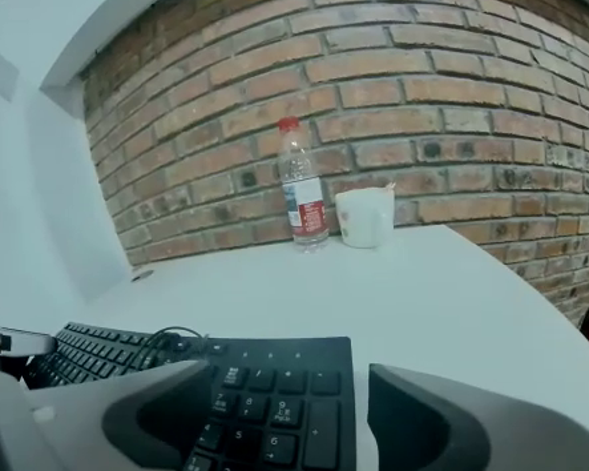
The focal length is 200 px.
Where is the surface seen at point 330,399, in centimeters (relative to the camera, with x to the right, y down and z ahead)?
(2.0, 8.4, 8.3)

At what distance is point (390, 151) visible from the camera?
1.152ft

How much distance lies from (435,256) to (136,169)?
67.8 cm

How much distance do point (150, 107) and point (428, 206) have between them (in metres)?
0.660

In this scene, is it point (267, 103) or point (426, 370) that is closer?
point (426, 370)

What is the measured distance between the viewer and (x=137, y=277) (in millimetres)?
439

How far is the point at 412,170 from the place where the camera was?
352 mm

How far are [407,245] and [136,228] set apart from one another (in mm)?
678

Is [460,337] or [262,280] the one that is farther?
[262,280]

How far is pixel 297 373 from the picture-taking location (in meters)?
0.103

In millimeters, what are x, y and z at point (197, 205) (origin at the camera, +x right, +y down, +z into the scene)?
(-227, -75, 451)

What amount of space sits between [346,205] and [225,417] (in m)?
0.301

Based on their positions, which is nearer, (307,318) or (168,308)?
(307,318)

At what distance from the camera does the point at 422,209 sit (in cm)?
36.8

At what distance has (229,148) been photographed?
0.401 m

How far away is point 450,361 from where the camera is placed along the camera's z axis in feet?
0.348

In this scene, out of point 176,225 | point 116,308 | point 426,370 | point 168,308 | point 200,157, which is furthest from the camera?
point 176,225

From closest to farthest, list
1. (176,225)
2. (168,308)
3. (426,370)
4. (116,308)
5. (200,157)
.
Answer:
(426,370)
(168,308)
(116,308)
(200,157)
(176,225)

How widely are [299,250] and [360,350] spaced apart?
0.237 meters

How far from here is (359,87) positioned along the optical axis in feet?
1.076

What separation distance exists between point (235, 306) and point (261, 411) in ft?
0.537

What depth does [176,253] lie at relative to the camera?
19.83 inches

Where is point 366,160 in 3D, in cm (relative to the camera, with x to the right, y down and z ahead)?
(13.3, -14.2, 36.4)
